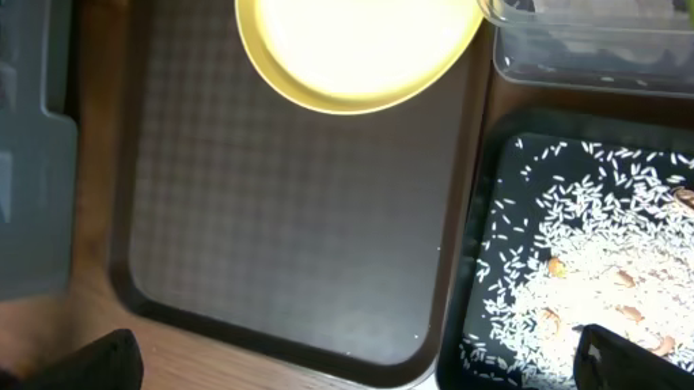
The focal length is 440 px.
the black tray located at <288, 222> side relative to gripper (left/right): left
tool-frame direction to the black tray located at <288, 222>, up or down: down
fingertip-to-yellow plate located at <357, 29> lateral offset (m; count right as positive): 0.004
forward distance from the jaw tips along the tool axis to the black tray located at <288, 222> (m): 0.231
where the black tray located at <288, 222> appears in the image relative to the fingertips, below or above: above
